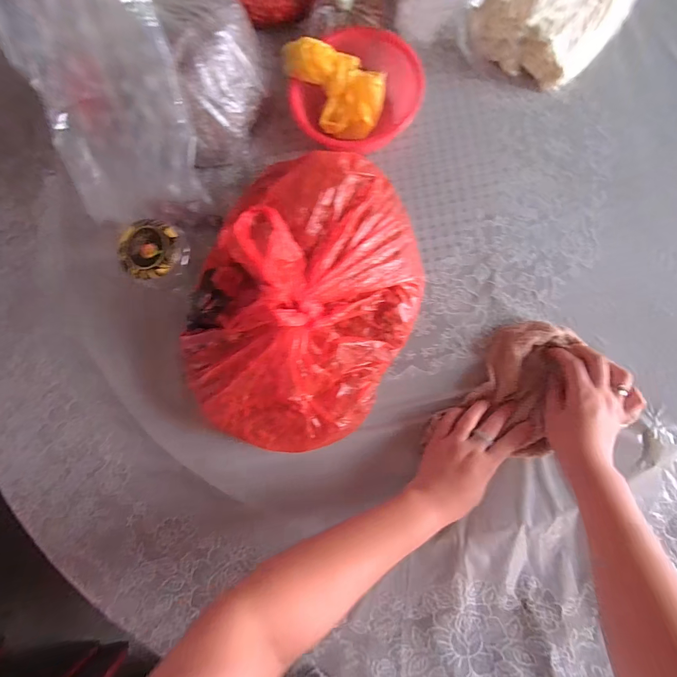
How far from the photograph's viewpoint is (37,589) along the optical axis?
1.463 metres

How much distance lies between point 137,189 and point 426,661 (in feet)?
2.431

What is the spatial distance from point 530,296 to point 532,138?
231 mm

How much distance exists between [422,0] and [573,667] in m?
0.877

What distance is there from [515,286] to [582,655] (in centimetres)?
48.2

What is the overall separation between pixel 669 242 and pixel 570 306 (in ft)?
0.500

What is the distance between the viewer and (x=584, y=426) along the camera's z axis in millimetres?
381

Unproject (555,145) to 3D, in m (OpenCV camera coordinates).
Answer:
(0.308, -0.274, 0.491)

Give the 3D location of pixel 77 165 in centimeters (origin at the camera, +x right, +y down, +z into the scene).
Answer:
(-36.0, -23.9, 47.9)

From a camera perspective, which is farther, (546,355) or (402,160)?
(402,160)

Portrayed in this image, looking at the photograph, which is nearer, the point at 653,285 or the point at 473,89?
the point at 653,285

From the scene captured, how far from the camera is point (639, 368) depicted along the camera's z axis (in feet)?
1.469

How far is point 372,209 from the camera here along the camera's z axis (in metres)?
0.438

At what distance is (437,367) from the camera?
0.469 m

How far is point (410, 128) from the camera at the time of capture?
507 mm

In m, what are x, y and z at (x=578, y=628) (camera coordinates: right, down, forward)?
(0.309, 0.373, 0.446)

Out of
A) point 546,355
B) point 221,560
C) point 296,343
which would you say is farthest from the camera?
point 221,560

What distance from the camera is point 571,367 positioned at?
40.5 cm

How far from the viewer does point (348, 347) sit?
415mm

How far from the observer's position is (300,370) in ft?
1.306

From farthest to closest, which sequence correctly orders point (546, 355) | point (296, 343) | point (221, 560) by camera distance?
point (221, 560)
point (546, 355)
point (296, 343)

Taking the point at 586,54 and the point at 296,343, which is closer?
the point at 296,343

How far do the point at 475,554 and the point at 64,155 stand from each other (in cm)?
76.2
